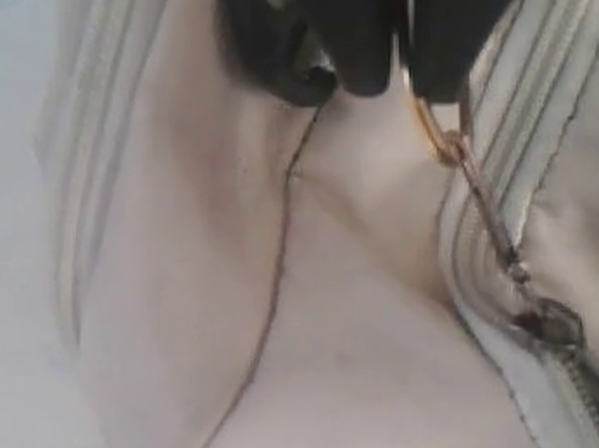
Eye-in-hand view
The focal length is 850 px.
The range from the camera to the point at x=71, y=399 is 359 mm.
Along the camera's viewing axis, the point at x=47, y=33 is 349 mm out.
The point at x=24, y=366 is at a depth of 358 mm.
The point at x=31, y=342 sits 357 mm from the camera.
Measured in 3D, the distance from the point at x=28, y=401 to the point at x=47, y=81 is 128 mm.
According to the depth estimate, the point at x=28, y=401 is 359 mm from the camera.
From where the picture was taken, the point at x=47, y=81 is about 349 mm away.
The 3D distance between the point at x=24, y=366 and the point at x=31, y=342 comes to 10 mm.
